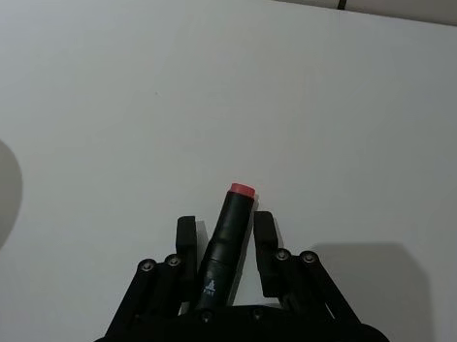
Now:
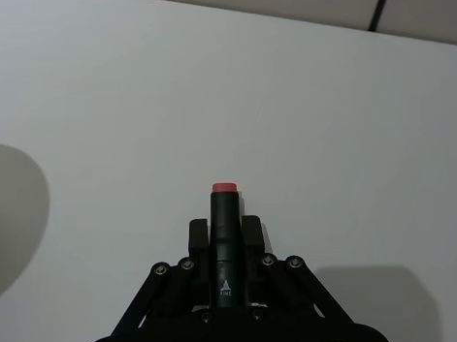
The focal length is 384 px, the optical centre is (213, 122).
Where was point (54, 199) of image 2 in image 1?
[28, 179]
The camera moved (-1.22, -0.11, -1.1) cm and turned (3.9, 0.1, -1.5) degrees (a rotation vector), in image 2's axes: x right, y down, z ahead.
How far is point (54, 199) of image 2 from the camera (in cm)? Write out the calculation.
Match in image 1: (28, 179)
Lens distortion: small
Without the rotation = (28, 179) rotated by (-3.9, -0.1, 1.5) degrees = (23, 201)
Parallax in x = 23 − 54 = -31 px
Pixels from centre = 23 − 213 = -190 px
Depth = (focal length × move right − pixels from centre × move ahead) / parallax = (384 × (-1.22) − (-190) × (-1.1)) / (-31) = (-468.48 − 209) / (-31) = -677.48 / (-31) = 21.9 cm
